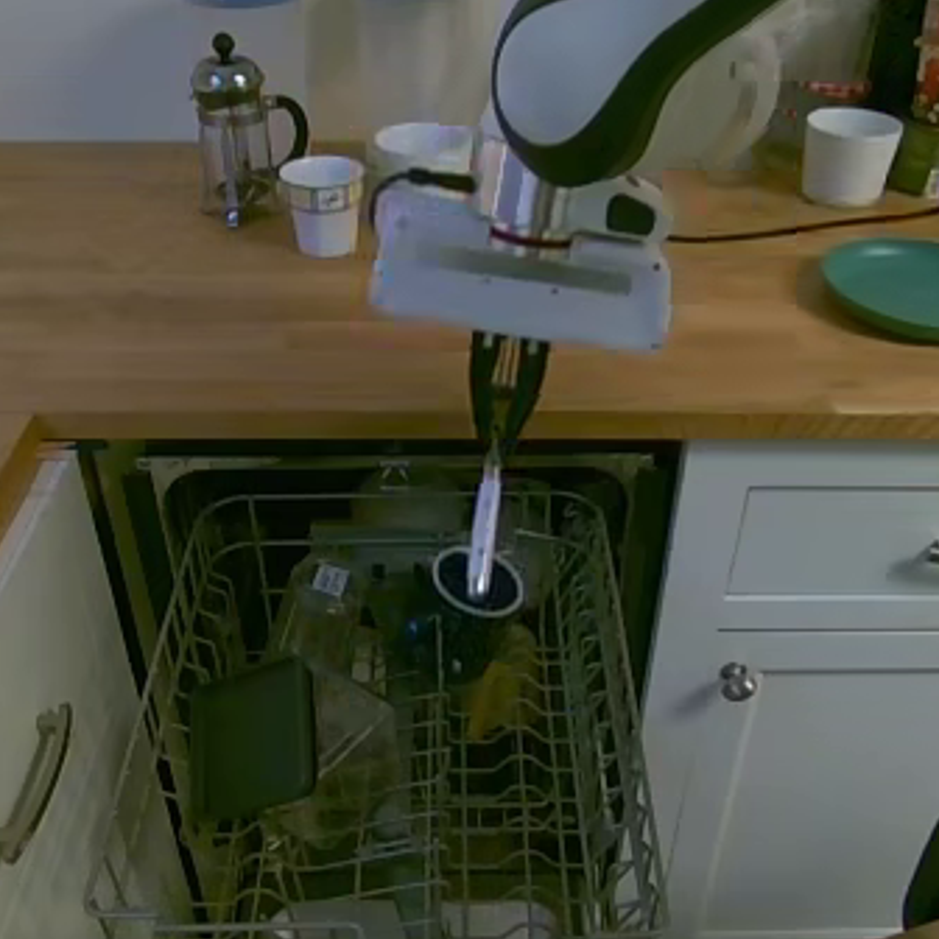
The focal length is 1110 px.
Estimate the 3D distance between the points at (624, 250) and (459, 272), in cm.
10.8
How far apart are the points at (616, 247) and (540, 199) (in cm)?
6.0
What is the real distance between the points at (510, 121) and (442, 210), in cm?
15.8
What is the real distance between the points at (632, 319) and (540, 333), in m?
0.061
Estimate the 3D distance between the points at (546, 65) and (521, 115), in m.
0.028
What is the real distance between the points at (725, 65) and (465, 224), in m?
0.197
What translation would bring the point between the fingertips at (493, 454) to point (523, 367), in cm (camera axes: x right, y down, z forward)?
1.9, -5.7, -4.4
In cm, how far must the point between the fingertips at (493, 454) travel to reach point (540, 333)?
10.3
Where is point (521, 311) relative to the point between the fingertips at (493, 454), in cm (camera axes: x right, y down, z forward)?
1.5, -9.0, -6.8
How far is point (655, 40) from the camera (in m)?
0.510
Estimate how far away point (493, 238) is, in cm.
71.3
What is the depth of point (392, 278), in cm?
73.5
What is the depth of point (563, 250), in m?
0.710
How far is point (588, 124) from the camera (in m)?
0.538
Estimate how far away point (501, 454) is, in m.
0.791
